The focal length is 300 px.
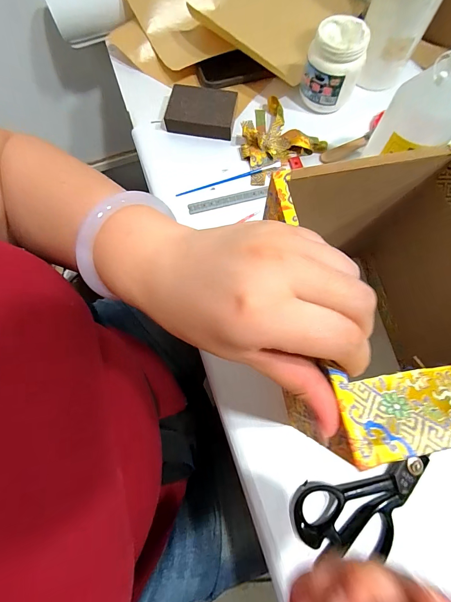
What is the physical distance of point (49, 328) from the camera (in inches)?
7.60

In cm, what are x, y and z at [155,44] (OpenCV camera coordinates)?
(-11.1, -40.6, 44.8)

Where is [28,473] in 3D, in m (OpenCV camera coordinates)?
(-0.098, 0.085, 0.158)

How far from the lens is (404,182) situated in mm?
226

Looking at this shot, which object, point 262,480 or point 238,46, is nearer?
point 262,480

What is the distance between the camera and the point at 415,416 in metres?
0.162

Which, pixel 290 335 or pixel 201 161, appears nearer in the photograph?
pixel 290 335

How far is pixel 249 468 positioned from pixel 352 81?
0.501 m

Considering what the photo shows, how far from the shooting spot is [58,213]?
231 mm

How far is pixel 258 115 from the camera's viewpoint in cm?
43.7

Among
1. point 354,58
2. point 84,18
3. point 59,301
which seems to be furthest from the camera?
point 84,18

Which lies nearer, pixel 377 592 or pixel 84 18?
pixel 377 592

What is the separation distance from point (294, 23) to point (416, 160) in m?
0.544

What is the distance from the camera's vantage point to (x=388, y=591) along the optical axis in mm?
159

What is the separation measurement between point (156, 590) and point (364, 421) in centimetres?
42.0

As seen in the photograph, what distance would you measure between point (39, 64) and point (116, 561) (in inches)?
31.46

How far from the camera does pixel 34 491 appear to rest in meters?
0.157

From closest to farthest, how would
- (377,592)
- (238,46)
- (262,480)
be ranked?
(377,592) < (262,480) < (238,46)

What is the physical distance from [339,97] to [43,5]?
1.646ft

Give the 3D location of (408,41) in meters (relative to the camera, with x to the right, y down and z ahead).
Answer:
(0.249, -0.352, 0.377)

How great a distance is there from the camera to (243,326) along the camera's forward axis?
13.4 centimetres

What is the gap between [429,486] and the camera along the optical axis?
1.076 ft

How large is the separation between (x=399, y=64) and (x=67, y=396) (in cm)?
57.0
